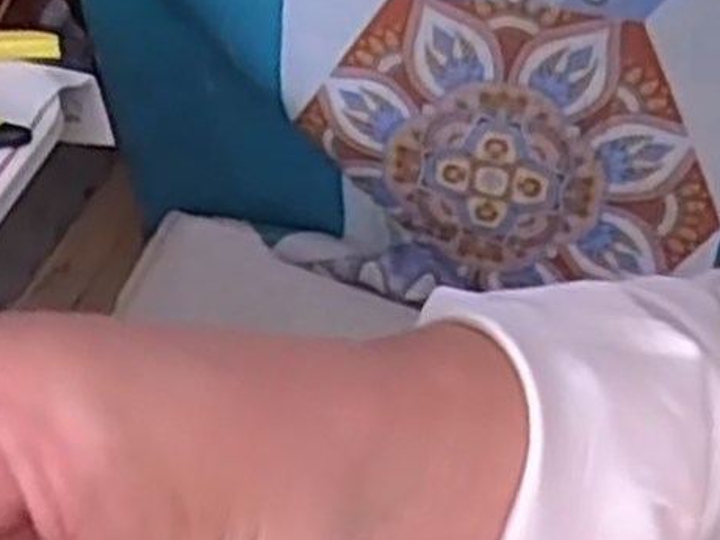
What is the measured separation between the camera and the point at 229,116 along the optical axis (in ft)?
3.246

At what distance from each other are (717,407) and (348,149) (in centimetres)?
60.9

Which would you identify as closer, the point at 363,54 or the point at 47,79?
the point at 47,79

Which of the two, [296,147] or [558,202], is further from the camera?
[296,147]

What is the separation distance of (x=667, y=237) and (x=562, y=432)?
2.083 feet

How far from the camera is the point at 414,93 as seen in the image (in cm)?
86.6

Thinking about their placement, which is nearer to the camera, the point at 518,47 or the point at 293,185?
the point at 518,47

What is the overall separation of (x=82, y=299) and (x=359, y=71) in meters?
0.473

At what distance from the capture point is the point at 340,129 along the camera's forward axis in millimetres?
898

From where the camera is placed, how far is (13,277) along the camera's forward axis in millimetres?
1249

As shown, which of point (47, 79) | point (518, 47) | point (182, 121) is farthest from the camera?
point (182, 121)

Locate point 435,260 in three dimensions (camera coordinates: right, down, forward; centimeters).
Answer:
(6.1, -0.8, 101.7)

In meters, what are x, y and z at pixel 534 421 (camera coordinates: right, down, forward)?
(0.038, 0.033, 0.276)

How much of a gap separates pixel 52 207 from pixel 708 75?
0.707 meters

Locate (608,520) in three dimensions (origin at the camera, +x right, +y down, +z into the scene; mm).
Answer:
(56, 56, 292)

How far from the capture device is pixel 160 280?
3.393ft

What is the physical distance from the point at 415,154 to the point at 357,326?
0.197 m

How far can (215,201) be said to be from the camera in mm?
1066

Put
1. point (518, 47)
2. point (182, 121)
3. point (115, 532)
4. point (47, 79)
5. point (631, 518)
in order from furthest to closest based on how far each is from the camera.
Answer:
point (182, 121)
point (518, 47)
point (47, 79)
point (631, 518)
point (115, 532)

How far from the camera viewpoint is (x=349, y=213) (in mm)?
1029

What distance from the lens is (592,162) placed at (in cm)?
87.0

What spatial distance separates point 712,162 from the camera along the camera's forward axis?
0.846 metres

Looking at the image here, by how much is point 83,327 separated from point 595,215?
70.5 cm
